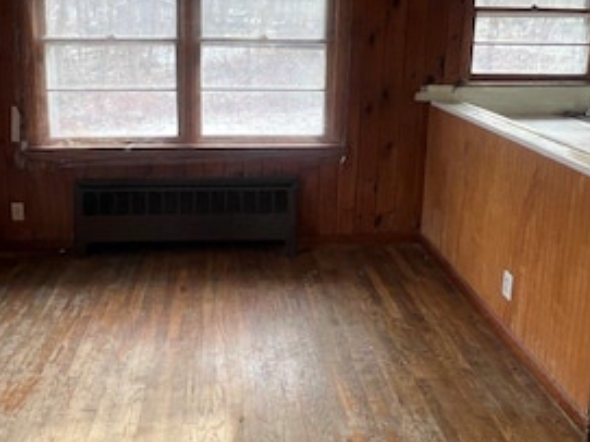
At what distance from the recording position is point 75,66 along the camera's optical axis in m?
3.29

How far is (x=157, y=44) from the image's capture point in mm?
3279

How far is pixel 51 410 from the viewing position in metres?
2.26

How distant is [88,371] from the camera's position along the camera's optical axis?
2.49 meters

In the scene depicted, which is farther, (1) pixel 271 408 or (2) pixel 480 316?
(2) pixel 480 316

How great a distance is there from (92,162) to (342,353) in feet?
5.89

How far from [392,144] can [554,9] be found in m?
1.24

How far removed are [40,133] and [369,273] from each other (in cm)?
205

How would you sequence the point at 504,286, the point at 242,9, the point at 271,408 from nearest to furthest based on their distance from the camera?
the point at 271,408 → the point at 504,286 → the point at 242,9

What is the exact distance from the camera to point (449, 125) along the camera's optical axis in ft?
10.9

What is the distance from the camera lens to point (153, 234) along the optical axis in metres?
3.51

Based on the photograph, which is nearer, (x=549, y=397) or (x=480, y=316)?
(x=549, y=397)

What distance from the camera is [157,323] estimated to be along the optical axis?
2857mm

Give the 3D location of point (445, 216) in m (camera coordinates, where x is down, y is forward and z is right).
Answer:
(-0.06, 3.45, 0.84)

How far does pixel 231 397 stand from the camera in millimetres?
2379

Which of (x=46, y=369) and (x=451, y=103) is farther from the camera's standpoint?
(x=451, y=103)

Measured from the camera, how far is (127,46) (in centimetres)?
327

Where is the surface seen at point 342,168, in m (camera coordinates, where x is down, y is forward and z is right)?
(-0.35, 3.64, 0.29)

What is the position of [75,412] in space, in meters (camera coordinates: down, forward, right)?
(0.67, 2.26, -0.80)

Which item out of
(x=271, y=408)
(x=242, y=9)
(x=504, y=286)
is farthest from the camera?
(x=242, y=9)

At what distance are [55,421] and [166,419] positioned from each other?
1.27 feet

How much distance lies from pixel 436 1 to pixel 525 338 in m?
1.92

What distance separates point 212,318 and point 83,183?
1169 millimetres
